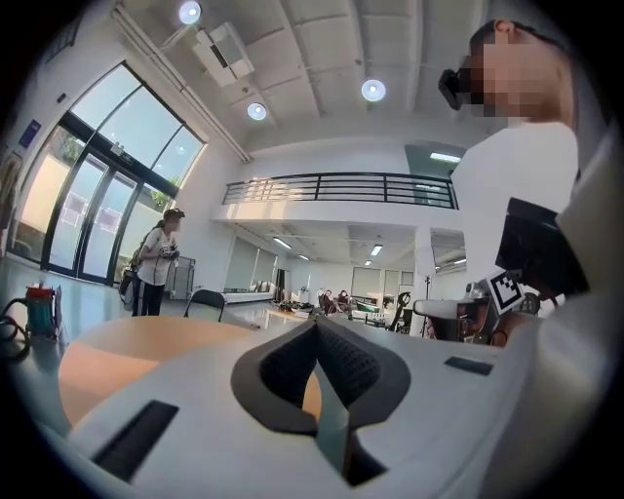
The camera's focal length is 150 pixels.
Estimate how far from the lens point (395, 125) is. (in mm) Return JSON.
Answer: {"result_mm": 2939}
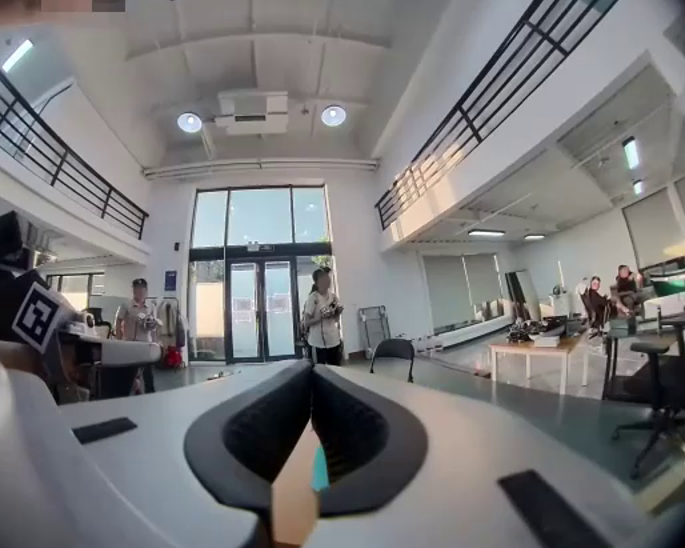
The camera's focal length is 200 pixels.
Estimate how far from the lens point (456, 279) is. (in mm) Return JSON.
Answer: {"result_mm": 5342}
